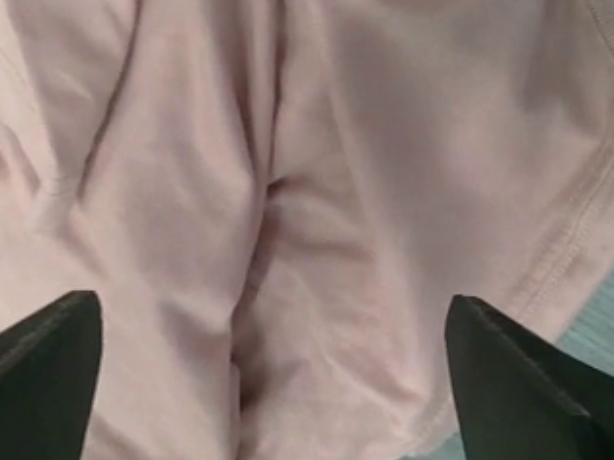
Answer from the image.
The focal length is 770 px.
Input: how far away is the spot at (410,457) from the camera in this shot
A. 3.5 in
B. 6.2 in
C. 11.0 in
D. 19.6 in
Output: C.
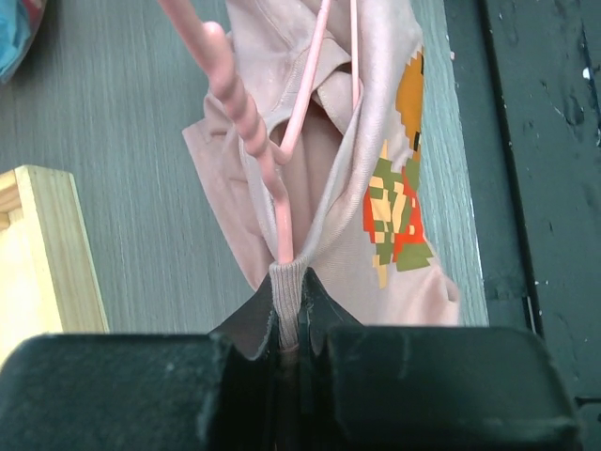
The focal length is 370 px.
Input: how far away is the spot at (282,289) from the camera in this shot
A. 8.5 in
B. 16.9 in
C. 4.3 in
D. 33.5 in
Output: C.
